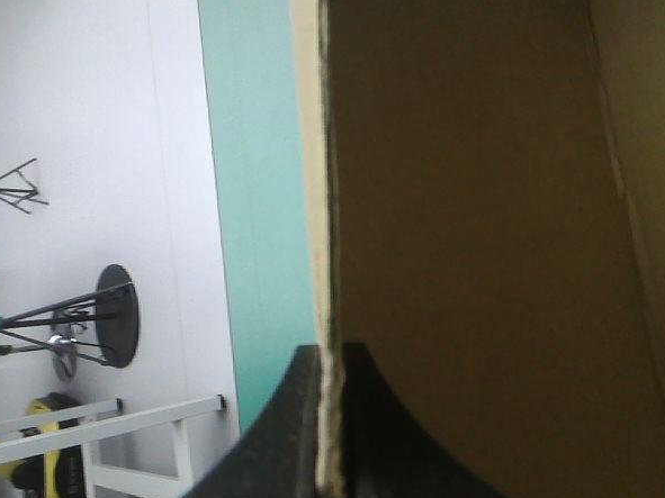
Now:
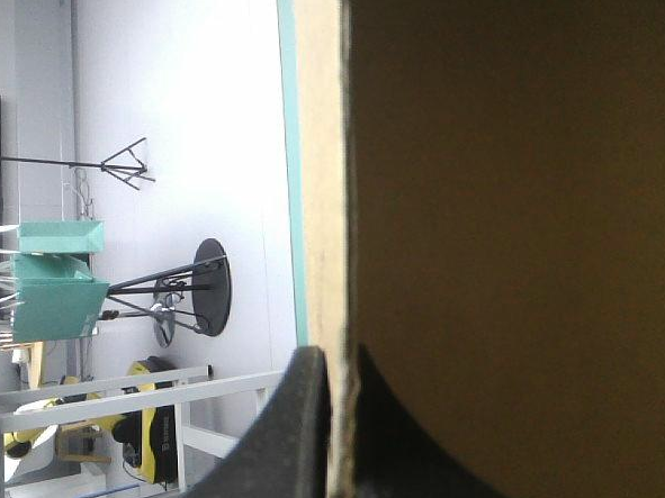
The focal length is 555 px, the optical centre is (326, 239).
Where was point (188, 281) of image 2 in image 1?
[91, 310]
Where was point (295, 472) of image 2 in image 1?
on the gripper
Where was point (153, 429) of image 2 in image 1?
[58, 472]
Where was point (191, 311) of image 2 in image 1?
[96, 343]
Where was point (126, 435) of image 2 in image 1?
[28, 481]
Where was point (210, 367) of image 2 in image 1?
[120, 400]
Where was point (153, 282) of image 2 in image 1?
[50, 313]
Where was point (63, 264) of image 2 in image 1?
out of view
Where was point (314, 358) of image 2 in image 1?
on the gripper
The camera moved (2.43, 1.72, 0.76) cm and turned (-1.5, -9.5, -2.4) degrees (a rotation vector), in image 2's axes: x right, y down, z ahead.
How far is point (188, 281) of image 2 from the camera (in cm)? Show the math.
Match in image 1: (91, 310)
Lens distortion: small
Corrected for the turn = (91, 310) rotated by (1.5, 9.5, 2.4) degrees = (191, 284)
Parallax in x = 191 − 188 = 3 px, too small to triangulate
Depth ≈ 271.6 cm
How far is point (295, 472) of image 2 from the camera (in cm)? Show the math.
Match in image 1: it moves with the camera, so can't triangulate
Depth ≈ 7.2 cm
